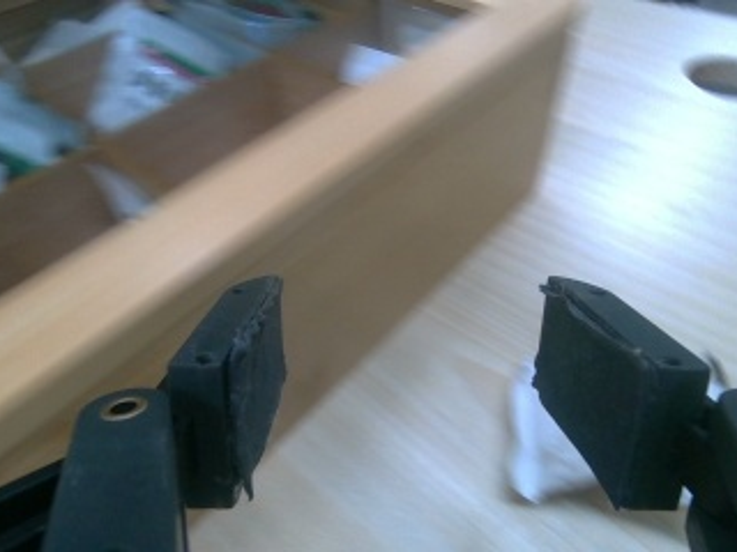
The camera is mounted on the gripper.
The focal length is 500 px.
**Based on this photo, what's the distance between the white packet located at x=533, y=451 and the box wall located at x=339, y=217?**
about 96 millimetres

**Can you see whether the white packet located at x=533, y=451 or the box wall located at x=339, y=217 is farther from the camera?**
the white packet

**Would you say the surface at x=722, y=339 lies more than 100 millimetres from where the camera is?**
yes

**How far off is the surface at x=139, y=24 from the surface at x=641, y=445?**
about 226 millimetres

